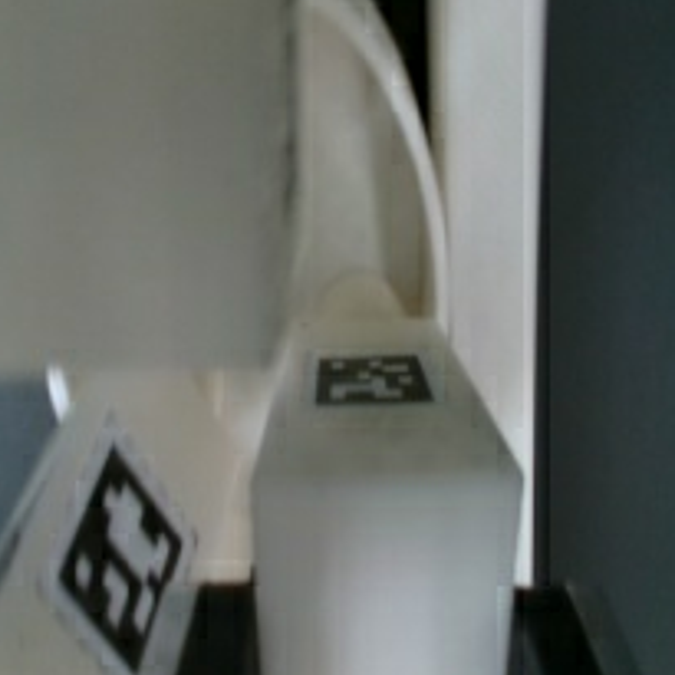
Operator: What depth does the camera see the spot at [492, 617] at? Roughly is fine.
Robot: Approximately 74 mm.
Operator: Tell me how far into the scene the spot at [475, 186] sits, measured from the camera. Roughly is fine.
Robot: 120 mm, roughly.
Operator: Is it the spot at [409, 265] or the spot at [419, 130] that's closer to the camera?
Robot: the spot at [419, 130]
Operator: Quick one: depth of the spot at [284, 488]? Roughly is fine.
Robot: 70 mm from the camera.
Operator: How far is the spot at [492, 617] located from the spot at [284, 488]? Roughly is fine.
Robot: Estimated: 32 mm.
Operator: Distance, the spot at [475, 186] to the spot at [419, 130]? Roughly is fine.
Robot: I get 16 mm.
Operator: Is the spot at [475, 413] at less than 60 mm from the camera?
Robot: no
